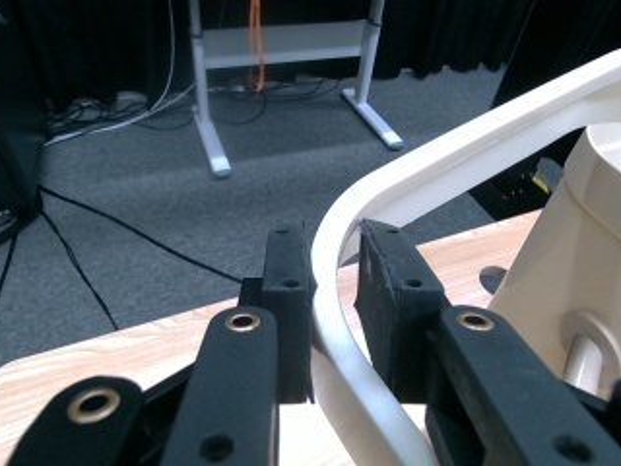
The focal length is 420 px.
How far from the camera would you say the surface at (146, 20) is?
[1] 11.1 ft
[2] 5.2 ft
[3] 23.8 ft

[2]

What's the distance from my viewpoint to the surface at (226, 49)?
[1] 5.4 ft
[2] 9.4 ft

[1]

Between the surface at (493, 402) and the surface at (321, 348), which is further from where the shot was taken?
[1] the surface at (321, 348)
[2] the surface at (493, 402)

[1]

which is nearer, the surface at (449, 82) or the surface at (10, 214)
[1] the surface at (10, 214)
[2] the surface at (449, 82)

[1]

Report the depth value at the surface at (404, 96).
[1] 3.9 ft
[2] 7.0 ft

[2]

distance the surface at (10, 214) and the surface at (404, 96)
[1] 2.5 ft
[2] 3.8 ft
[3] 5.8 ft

[3]

